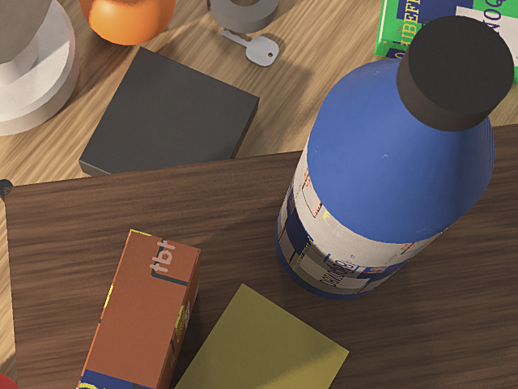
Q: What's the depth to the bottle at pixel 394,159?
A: It's about 9.5 inches away.
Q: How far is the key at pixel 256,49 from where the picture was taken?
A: Around 25.5 inches.
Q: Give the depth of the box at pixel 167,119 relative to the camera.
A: 23.5 inches or so.
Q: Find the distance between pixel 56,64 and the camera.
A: 23.4 inches, roughly.
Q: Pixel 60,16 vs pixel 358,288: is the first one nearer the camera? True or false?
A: false
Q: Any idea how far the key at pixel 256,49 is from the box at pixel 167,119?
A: About 4.1 inches apart.
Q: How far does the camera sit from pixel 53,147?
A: The camera is 24.1 inches from pixel 53,147.
